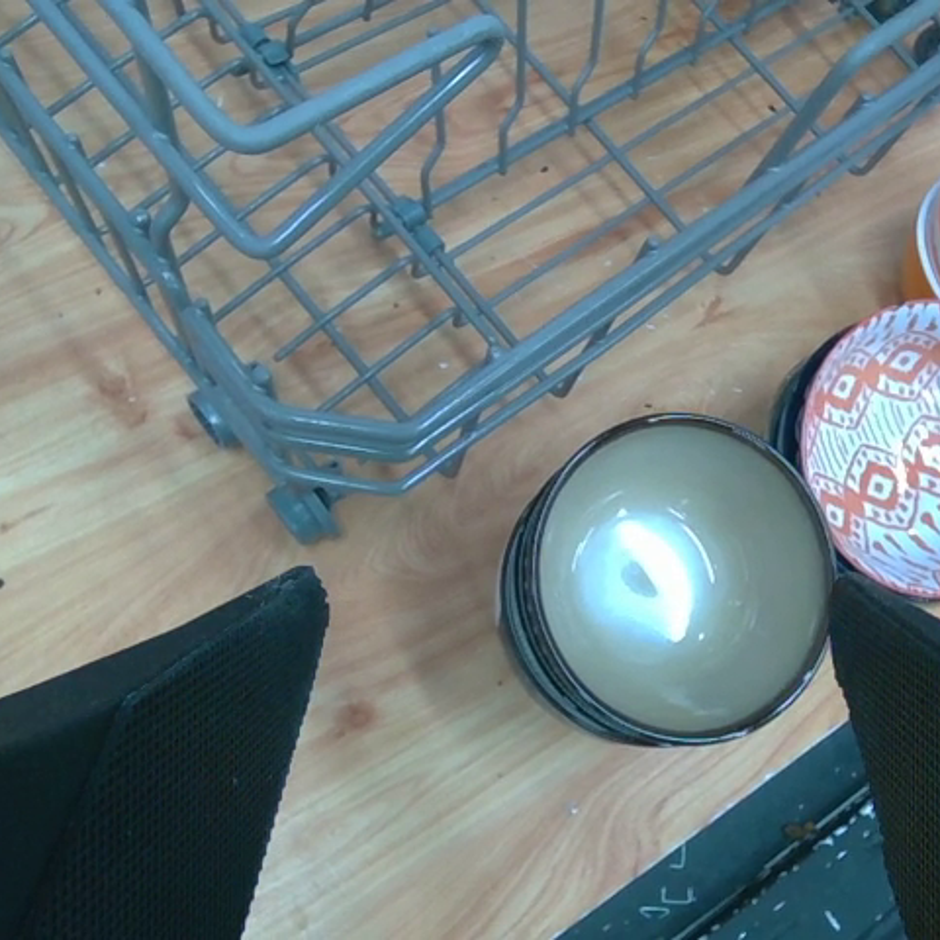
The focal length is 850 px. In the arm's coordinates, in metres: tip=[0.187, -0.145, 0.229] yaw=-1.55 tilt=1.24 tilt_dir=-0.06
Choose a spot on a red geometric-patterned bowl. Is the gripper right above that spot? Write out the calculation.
Red geometric-patterned bowl: at (933, 416)
Going straight down, the gripper lands at: (463, 704)
Offset right in the picture: about 0.196 m
Offset up in the picture: about 0.126 m
Picture right, in the arm's axes = (cos(yaw), sin(yaw)) = (cos(-1.55), sin(-1.55)) = (0.021, -1.000)
Picture up, in the arm's axes = (-sin(yaw), cos(yaw)) = (1.000, 0.021)
Move = offset right * picture right + offset up * picture up = 0.196 * (0.021, -1.000) + 0.126 * (1.000, 0.021) = (0.130, -0.193) m
Target = tip + move = (0.187, -0.145) + (0.130, -0.193) = (0.317, -0.338) m
Length of the move = sqrt(0.130^2 + (-0.193)^2) = 0.233 m
Lined up (within 0.02 m)? 0.233 >= 0.02, so no
